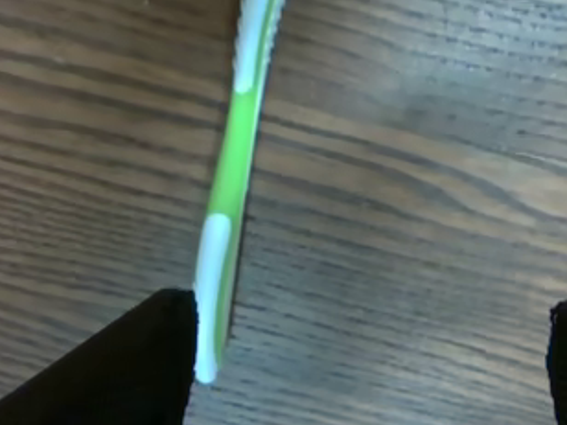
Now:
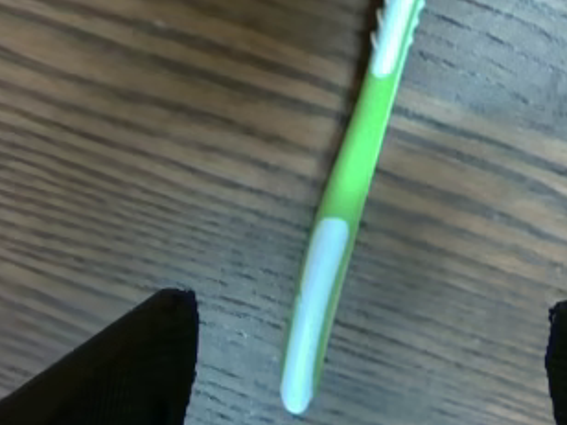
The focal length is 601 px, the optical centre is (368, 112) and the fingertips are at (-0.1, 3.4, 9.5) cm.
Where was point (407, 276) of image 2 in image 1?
[294, 260]
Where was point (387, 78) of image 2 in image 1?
[248, 92]
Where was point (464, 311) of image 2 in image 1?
[347, 286]
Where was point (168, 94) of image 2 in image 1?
[73, 119]
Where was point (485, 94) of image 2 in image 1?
[343, 100]
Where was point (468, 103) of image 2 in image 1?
[330, 109]
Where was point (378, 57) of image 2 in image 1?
[238, 76]
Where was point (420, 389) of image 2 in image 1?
[316, 355]
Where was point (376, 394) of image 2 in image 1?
[279, 363]
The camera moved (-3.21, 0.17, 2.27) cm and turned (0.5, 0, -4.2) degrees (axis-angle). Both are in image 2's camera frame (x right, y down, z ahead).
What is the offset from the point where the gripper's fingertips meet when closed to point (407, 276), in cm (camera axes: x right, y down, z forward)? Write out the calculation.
In image 1: (294, 260)
Lens distortion: small
Corrected for the turn = (294, 260) rotated by (-0.5, 0, 4.2) degrees = (283, 260)
Parallax in x = 283 − 407 = -124 px
Pixels from centre = 283 − 368 = -85 px
Depth = (focal length × move right − pixels from centre × move ahead) / parallax = (601 × (-3.21) − (-85) × 2.27) / (-124) = (-1929.21 − (-192.95)) / (-124) = -1736.26 / (-124) = 14.0 cm
Right of the camera = (x − centre x) × depth / focal length = (407 − 368) × 14.0 / 601 = 0.9 cm
Down from the camera = (y − centre y) × depth / focal length = (276 − 112) × 14.0 / 601 = 3.8 cm
Offset = (right, down, depth) − fingertips = (0.9, 3.8, 14.0) − (-0.1, 3.4, 9.5) = (1.0, 0.4, 4.5) cm
Between the fingers? no
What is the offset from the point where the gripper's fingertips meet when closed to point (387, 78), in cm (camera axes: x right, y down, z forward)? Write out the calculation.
In image 1: (248, 92)
Lens distortion: small
Corrected for the turn = (248, 92) rotated by (-0.5, 0, 4.2) degrees = (250, 89)
Parallax in x = 250 − 387 = -137 px
Pixels from centre = 250 − 368 = -118 px
Depth = (focal length × move right − pixels from centre × move ahead) / parallax = (601 × (-3.21) − (-118) × 2.27) / (-137) = (-1929.21 − (-267.86)) / (-137) = -1661.35 / (-137) = 12.1 cm
Right of the camera = (x − centre x) × depth / focal length = (387 − 368) × 12.1 / 601 = 0.4 cm
Down from the camera = (y − centre y) × depth / focal length = (78 − 112) × 12.1 / 601 = -0.7 cm
Offset = (right, down, depth) − fingertips = (0.4, -0.7, 12.1) − (-0.1, 3.4, 9.5) = (0.5, -4.1, 2.6) cm
Between the fingers? no
